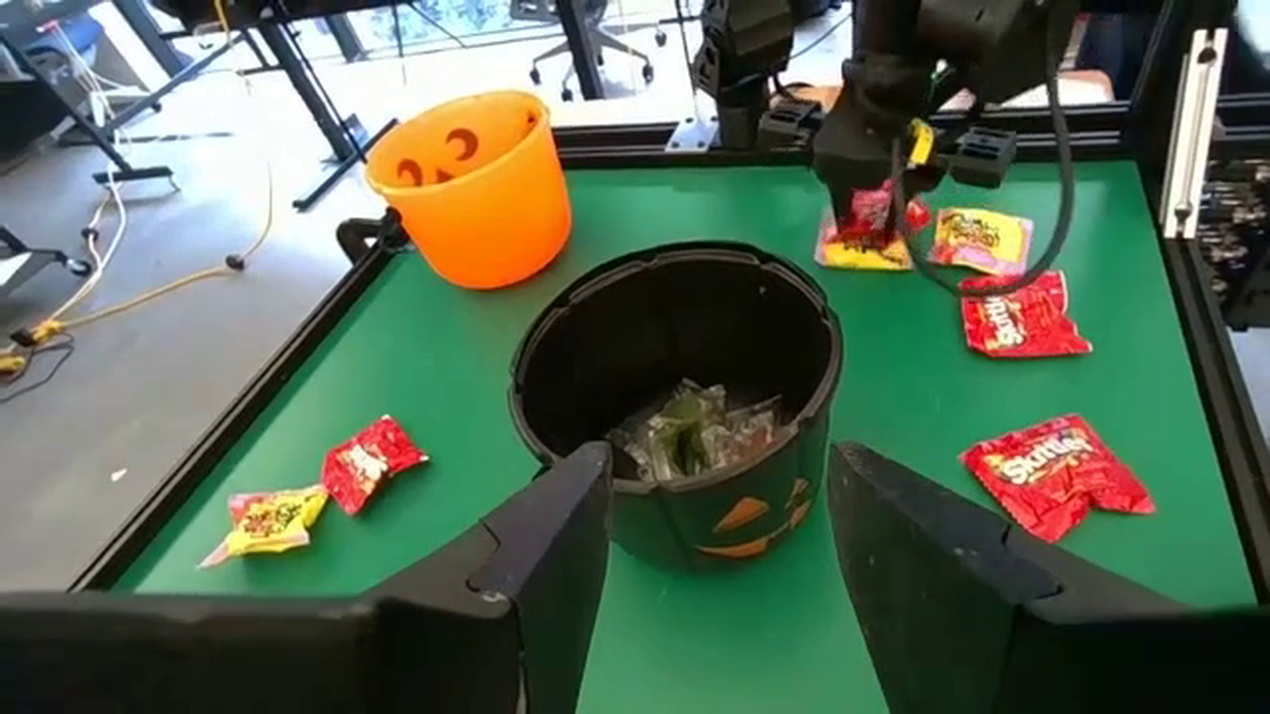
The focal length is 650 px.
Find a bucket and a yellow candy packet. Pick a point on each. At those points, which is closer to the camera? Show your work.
Bucket: pixel (439, 149), depth ~ 65.3 cm
Yellow candy packet: pixel (270, 516), depth ~ 47.0 cm
Comparison: 47.0 < 65.3
Closer to the camera: yellow candy packet
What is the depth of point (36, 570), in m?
1.67
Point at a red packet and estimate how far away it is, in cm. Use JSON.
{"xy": [378, 455], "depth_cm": 49.9}
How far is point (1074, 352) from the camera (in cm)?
43.2
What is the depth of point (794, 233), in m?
0.59
